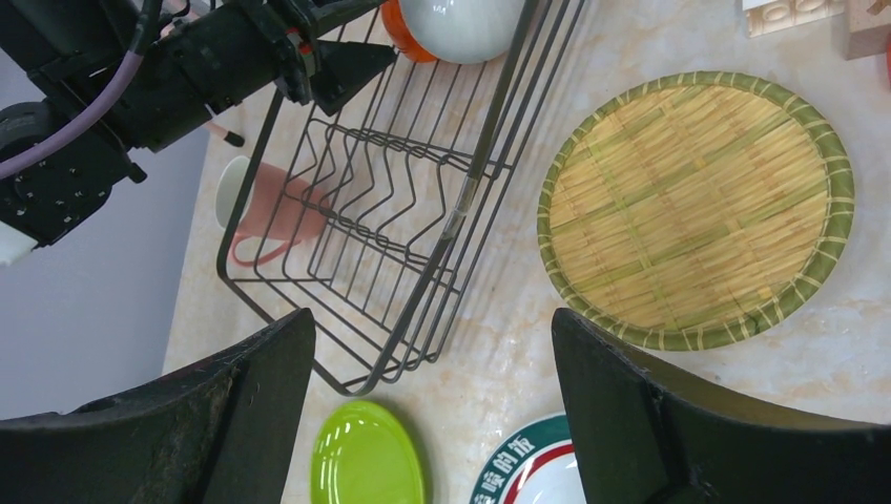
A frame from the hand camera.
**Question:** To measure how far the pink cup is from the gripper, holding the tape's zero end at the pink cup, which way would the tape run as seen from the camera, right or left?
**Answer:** right

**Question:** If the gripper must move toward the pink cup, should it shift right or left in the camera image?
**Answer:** left

